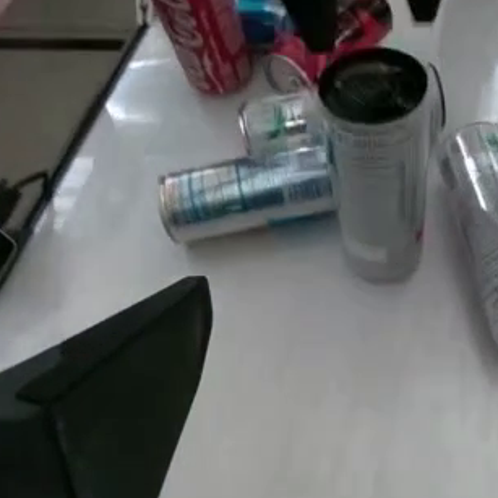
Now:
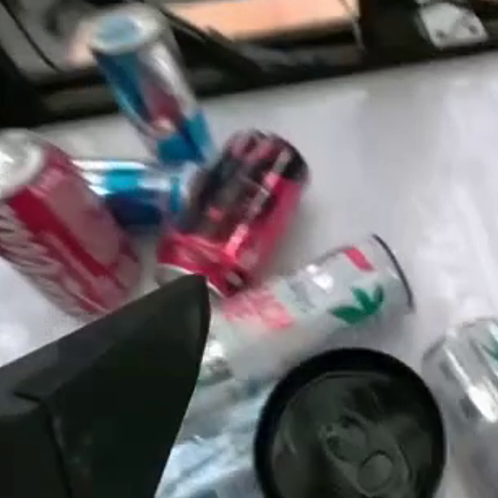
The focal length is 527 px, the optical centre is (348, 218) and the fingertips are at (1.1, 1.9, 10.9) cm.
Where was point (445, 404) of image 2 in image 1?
[447, 170]
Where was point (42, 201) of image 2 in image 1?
out of view
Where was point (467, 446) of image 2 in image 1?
[455, 196]
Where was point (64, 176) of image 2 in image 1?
out of view
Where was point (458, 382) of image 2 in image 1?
[459, 154]
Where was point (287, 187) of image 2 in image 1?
[374, 26]
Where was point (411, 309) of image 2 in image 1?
[442, 125]
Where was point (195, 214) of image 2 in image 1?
[302, 28]
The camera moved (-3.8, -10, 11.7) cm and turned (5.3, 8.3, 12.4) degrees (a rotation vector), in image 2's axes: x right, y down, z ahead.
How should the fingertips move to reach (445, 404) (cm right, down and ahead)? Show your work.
In image 1: (447, 170)
Lens distortion: small
Without the rotation = (447, 170) rotated by (-5.3, -8.3, -12.4) degrees = (363, 207)
Shift in y = 207 - 404 = -197 px
Pixels from centre = 207 - 218 = -11 px
Depth = (focal length · move down - pixels from centre · move ahead) / shift = (527 · (-10) - (-11) · 11.7) / (-197) = (-5270 - (-128.7)) / (-197) = -5141.3 / (-197) = 26.1 cm
Right of the camera = (x - centre x) · depth / focal length = (445 - 348) · 26.1 / 527 = 4.8 cm
Down from the camera = (y - centre y) · depth / focal length = (404 - 218) · 26.1 / 527 = 9.2 cm
From the fingertips = (right, down, depth) - fingertips = (4.8, 9.2, 26.1) - (1.1, 1.9, 10.9) = (3.7, 7.3, 15.2) cm
Would closing now pinch that exact spot? no
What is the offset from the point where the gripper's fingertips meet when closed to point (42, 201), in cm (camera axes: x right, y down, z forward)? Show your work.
In image 1: out of view, so can't triangulate
Estimated depth ≈ 28.5 cm
Right of the camera ≈ -16.7 cm
Down from the camera ≈ -0.9 cm
From the fingertips = (right, down, depth) - fingertips = (-16.7, -0.9, 28.5) - (1.1, 1.9, 10.9) = (-17.8, -2.8, 17.6) cm
Would closing now pinch that exact spot? no
